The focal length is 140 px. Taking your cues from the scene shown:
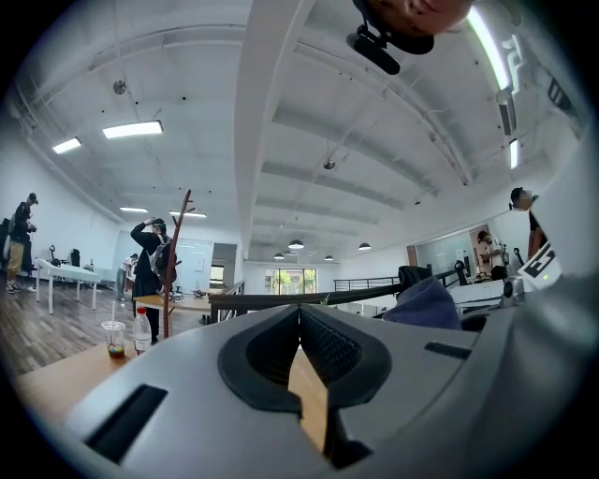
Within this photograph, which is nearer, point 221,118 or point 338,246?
point 221,118

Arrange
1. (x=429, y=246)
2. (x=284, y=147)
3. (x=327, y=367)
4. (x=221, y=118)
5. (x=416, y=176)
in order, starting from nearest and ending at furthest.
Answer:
(x=327, y=367) → (x=221, y=118) → (x=284, y=147) → (x=416, y=176) → (x=429, y=246)

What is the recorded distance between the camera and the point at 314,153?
295.6 centimetres

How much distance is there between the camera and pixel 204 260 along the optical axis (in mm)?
4331

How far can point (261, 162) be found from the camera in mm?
3109

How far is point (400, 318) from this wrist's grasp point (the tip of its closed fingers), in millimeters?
100

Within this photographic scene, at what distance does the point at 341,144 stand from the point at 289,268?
4814mm

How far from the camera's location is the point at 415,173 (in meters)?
3.157

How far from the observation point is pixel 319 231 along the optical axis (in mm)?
6190

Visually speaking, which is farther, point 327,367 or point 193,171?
point 193,171

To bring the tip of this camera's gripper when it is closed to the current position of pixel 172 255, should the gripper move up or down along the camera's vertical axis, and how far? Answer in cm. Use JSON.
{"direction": "down", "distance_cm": 7.3}

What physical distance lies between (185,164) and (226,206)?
215.9cm

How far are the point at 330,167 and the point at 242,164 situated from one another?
1481 mm

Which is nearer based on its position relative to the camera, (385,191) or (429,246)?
(385,191)

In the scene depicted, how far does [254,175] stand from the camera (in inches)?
56.70

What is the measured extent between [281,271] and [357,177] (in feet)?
14.566

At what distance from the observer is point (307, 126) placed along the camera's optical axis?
2.150 metres

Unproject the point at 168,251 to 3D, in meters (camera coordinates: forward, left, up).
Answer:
(0.753, 0.880, -0.096)

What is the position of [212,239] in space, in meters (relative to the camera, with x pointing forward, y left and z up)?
(4.690, 3.108, -0.074)

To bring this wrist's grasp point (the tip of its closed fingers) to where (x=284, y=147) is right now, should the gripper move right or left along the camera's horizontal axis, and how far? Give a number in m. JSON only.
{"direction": "left", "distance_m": 0.302}

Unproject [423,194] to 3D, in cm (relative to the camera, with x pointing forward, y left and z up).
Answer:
(399.1, -448.1, 154.2)

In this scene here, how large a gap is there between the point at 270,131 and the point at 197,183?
2741mm

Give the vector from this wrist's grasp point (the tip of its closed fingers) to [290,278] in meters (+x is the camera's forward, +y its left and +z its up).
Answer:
(5.612, 0.337, -1.664)

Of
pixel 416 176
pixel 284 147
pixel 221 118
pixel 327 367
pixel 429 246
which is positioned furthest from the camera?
pixel 429 246

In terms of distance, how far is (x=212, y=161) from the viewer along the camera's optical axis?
287.2 centimetres

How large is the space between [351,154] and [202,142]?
3.314m

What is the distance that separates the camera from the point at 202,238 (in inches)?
179.12
